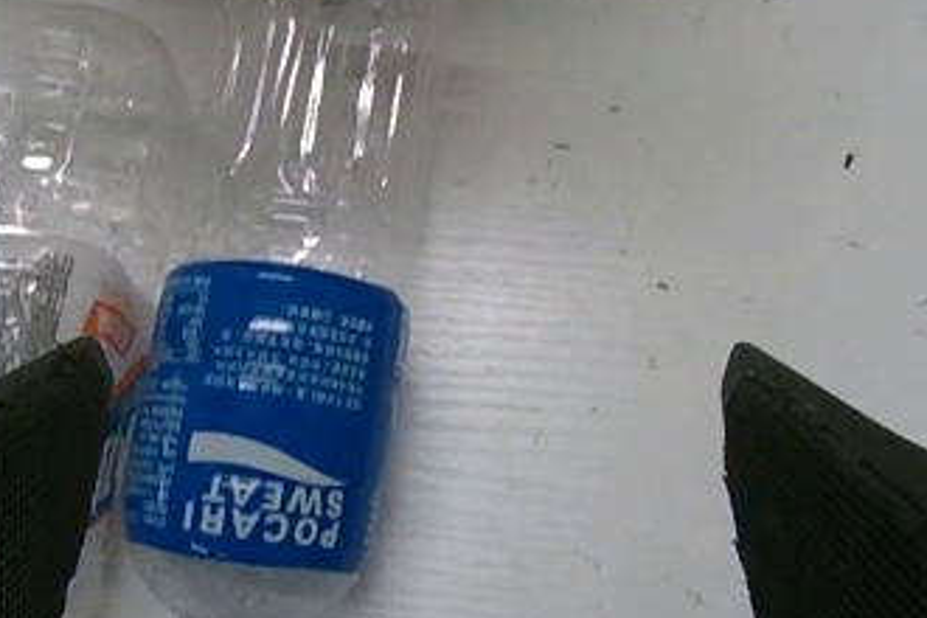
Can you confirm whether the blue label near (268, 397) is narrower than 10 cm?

yes

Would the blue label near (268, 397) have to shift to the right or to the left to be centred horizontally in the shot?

right

